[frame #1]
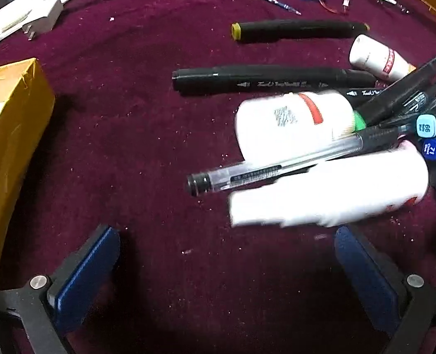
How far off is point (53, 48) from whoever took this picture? Approximately 209 mm
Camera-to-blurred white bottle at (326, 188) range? Approximately 96 mm
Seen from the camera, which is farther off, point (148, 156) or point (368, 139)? Point (148, 156)
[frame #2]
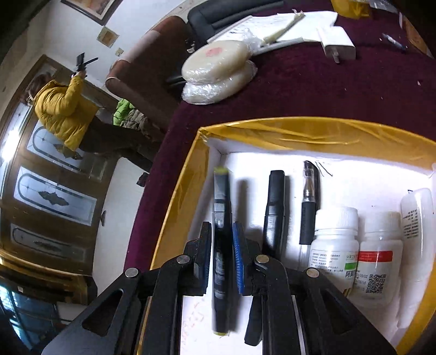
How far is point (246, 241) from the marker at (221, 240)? Approximately 21 mm
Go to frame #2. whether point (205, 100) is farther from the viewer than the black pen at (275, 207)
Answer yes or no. Yes
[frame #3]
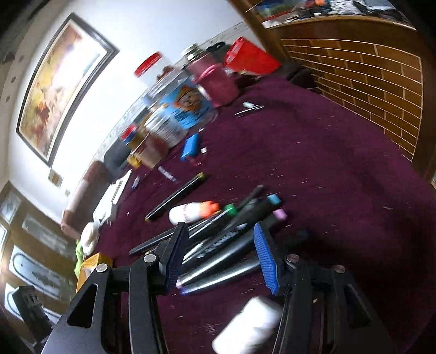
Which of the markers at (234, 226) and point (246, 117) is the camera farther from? Point (246, 117)
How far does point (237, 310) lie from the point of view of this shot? Approximately 125 mm
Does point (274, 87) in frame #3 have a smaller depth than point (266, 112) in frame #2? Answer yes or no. No
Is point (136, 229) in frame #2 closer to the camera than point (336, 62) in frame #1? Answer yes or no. No
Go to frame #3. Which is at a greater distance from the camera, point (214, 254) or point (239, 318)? Point (214, 254)
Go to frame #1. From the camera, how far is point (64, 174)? Approximately 132 mm
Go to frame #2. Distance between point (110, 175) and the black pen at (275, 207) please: Approximately 2996 mm
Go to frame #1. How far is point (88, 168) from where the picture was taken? Approximately 134 mm
